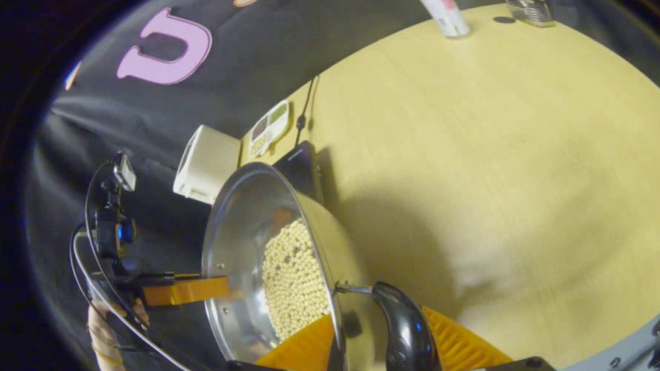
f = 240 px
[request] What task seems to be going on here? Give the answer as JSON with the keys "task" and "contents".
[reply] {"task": "handling a metal pot with robot grippers", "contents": "small round pale-yellow pieces"}
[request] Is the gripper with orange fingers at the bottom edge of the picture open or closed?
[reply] Open, with its fingers apart
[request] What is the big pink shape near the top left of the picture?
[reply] It is a pink letter U on a dark background.
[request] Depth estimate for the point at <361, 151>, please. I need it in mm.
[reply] About 390 millimetres
